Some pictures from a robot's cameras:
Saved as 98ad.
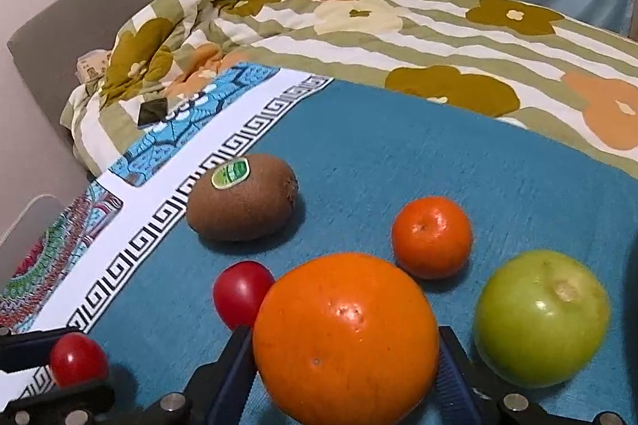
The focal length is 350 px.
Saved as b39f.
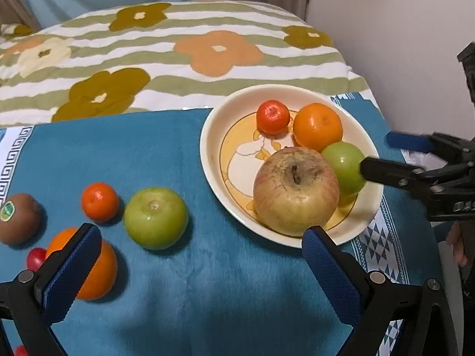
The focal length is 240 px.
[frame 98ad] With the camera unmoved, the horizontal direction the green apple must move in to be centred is left.
